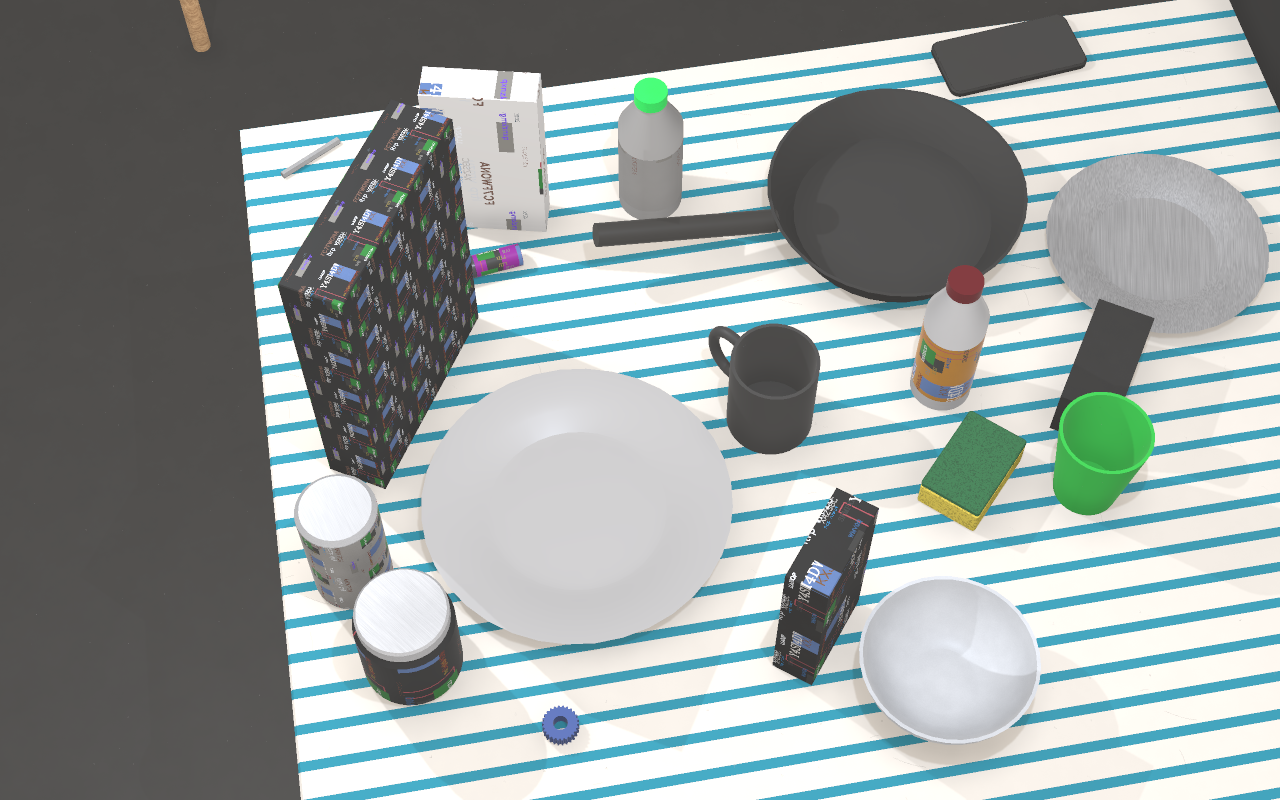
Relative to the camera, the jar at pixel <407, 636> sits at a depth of 1.49 meters.
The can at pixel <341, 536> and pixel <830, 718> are 0.42 meters apart.
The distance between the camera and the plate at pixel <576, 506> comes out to 1.66 meters.
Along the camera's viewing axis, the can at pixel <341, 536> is 1.51 meters out.
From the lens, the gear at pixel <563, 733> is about 1.55 meters away.
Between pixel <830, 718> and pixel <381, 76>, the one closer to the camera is pixel <830, 718>.
